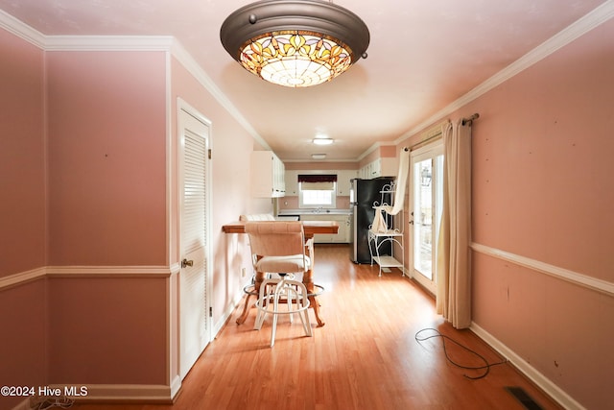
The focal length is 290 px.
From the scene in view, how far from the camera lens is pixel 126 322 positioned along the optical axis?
6.21ft

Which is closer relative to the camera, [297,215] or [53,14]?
[53,14]

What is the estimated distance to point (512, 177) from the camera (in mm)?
2303

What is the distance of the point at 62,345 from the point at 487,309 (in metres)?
3.36

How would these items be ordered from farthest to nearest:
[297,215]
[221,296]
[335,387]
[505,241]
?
[297,215] → [221,296] → [505,241] → [335,387]

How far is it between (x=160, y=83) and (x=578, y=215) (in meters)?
2.73

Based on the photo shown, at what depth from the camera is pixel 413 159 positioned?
457 cm

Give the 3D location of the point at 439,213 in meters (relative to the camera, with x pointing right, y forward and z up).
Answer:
(1.70, 3.68, -0.11)

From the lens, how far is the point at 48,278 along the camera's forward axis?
1.87 meters

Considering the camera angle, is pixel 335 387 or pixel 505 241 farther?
pixel 505 241

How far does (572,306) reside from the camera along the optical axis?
180 cm

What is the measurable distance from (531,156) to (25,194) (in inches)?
133

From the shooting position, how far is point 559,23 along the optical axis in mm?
1704

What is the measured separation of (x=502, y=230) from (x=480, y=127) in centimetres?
100

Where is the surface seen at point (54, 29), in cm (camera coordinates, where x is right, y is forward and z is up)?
(-153, 174, 106)

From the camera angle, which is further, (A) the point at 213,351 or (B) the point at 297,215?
(B) the point at 297,215

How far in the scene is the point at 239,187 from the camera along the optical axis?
3.82 m

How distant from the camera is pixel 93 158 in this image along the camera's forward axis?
187 cm

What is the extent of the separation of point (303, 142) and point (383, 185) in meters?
1.78

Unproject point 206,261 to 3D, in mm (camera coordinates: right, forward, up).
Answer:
(-899, 2578, -508)

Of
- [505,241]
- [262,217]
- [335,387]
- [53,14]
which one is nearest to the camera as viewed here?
[53,14]

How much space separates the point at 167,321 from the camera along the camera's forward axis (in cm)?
189

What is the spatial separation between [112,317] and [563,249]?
2958 mm
